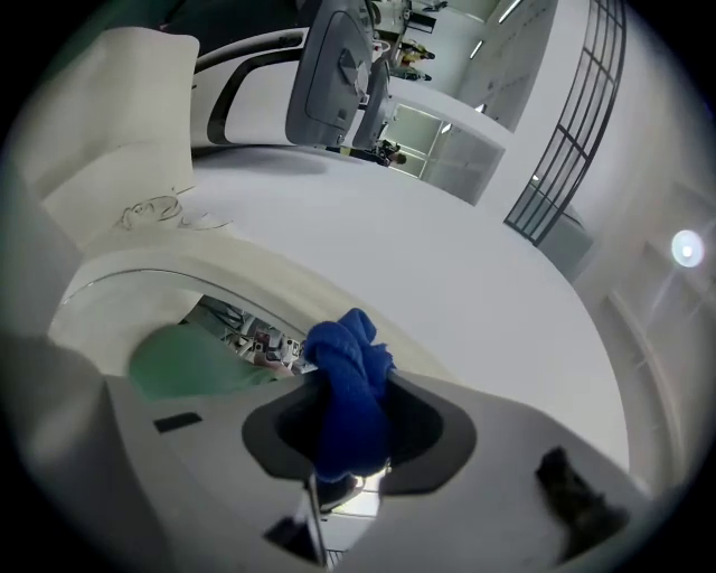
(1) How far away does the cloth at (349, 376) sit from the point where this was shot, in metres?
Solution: 0.088m
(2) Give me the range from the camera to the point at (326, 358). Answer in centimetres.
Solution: 9.4cm
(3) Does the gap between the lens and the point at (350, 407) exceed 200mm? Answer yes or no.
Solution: No
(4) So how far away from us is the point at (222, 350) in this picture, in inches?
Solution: 20.6in
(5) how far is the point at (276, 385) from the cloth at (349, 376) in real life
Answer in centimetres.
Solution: 3.9cm
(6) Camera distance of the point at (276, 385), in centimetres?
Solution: 7.4cm
